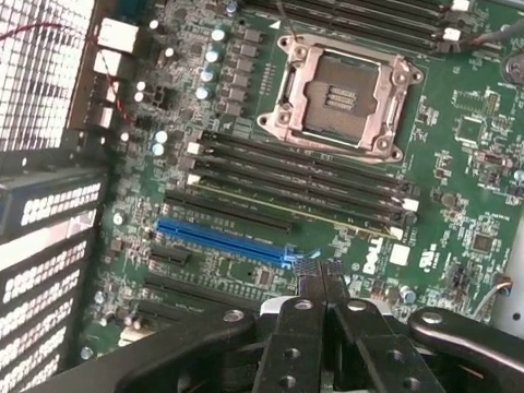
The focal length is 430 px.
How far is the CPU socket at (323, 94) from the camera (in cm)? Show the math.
Actual size ≈ 8.4 cm
Edges: (281, 84), (400, 113)
Size in pixels = √((400 − 281)² + (113 − 84)²) = 122 px
Distance from the camera = focal length × actual size / size in pixels = 430 × 8.4 / 122 = 29.6 cm
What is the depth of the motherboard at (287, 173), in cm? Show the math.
Actual size ≈ 29.1 cm
Edges: (112, 137), (518, 221)
Size in pixels = √((518 − 112)² + (221 − 137)²) = 415 px
Distance from the camera = focal length × actual size / size in pixels = 430 × 29.1 / 415 = 30.2 cm
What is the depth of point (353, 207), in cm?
29.8
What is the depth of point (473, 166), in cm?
29.9
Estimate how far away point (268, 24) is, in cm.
29.9
